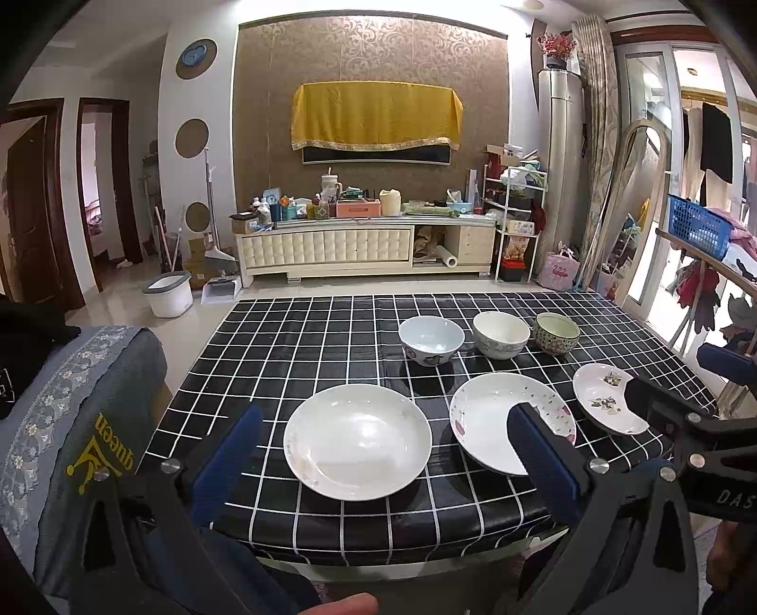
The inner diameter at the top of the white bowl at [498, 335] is 0.102 meters.
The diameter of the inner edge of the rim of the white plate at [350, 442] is 0.163 meters.
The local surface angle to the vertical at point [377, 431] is 86 deg.
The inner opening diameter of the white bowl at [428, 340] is 0.103 meters.
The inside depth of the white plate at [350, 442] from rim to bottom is 0.022 meters.
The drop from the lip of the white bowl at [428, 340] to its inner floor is 0.039 meters.
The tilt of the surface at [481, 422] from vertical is 84 deg.
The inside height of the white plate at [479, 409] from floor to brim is 0.029 meters.
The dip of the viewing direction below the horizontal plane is 28 deg.
